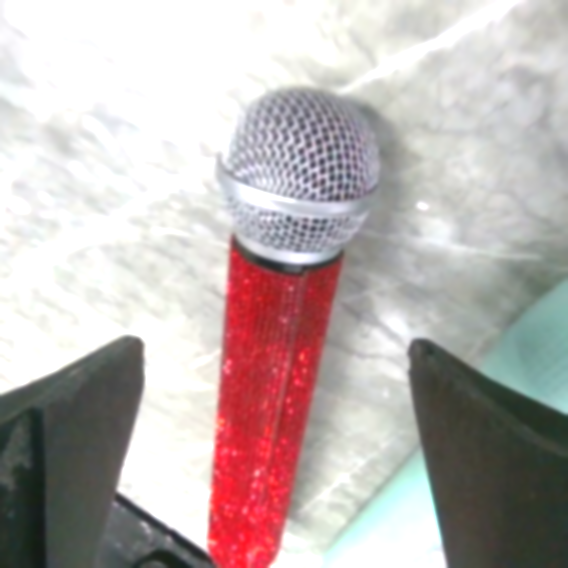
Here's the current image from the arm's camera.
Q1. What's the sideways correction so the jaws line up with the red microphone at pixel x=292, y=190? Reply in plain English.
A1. For the red microphone at pixel x=292, y=190: 0.5 centimeters right.

